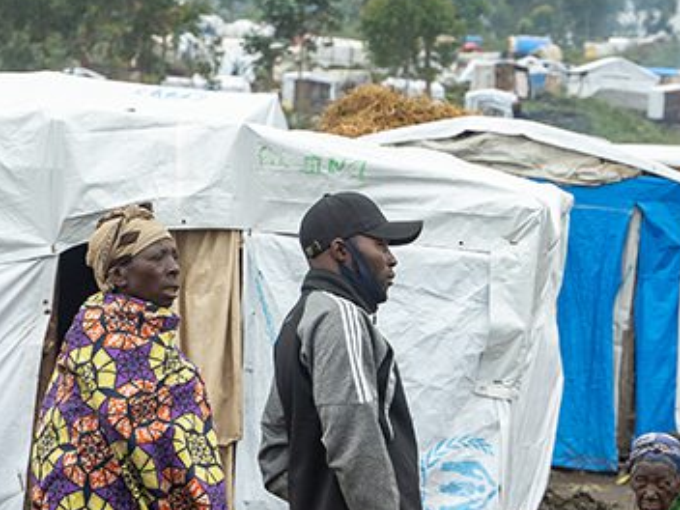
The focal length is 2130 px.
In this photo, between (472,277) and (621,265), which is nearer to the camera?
(472,277)

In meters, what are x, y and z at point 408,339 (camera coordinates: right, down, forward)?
(0.32, 0.39, 9.90)

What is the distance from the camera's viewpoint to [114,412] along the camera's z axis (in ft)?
17.1

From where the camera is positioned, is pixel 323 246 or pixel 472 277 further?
pixel 472 277

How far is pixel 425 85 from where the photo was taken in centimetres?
4547

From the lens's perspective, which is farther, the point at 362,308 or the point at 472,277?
the point at 472,277

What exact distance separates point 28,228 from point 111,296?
394 centimetres

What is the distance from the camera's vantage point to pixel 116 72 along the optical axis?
4000cm

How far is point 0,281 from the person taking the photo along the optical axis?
359 inches

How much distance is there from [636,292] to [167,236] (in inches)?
350

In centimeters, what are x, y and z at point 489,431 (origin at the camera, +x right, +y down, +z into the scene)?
(69, 81, 978)

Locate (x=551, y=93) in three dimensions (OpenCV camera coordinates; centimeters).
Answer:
(608, -463, 6157)

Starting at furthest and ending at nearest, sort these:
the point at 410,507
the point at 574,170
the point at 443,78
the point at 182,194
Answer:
the point at 443,78 → the point at 574,170 → the point at 182,194 → the point at 410,507

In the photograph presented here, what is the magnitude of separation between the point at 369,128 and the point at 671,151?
730 centimetres

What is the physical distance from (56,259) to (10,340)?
16.1 inches

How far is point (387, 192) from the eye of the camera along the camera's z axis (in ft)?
32.7

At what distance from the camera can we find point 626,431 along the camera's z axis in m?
14.2

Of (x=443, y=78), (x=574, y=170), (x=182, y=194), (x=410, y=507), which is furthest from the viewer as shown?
(x=443, y=78)

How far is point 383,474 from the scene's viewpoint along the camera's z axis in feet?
15.4

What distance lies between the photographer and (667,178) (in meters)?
13.4

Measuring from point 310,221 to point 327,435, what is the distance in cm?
52

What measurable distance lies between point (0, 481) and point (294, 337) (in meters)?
4.39

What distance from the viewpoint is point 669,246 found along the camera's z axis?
45.0 ft
